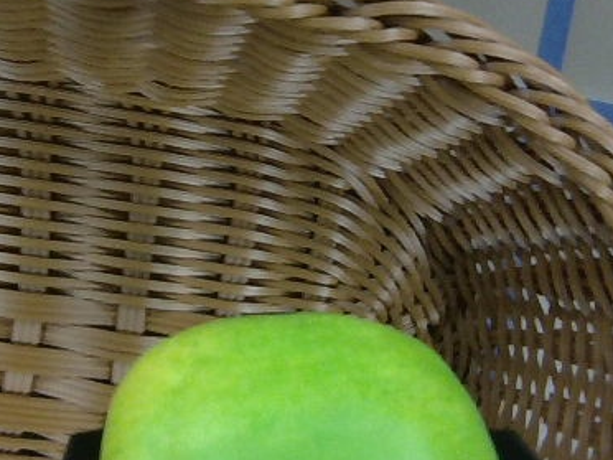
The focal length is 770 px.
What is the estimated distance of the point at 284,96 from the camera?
0.218 metres

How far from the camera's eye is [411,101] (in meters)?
0.209

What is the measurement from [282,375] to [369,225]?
118mm

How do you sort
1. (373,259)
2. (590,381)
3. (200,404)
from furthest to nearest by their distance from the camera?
1. (373,259)
2. (590,381)
3. (200,404)

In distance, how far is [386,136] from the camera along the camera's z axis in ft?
0.747

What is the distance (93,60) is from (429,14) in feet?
0.295

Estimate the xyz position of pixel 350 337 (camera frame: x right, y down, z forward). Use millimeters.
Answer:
(8, 20, 149)

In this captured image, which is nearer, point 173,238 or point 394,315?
point 173,238

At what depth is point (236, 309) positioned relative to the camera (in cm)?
24.0

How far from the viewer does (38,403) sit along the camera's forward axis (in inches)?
8.99

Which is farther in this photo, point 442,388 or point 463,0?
point 463,0

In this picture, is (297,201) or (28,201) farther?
(297,201)

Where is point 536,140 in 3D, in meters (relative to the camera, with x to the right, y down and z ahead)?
(0.059, -0.023, 0.203)

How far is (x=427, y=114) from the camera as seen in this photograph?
21.2 centimetres

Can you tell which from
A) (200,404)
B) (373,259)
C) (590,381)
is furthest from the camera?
(373,259)

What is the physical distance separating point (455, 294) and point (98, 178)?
12.2 cm

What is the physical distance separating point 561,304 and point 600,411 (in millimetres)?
31

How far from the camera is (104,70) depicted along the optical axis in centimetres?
20.8

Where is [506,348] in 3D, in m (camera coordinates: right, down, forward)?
(0.063, 0.037, 0.252)

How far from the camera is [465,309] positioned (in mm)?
262

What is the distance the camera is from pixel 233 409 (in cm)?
13.4

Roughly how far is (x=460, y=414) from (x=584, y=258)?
9.6 cm
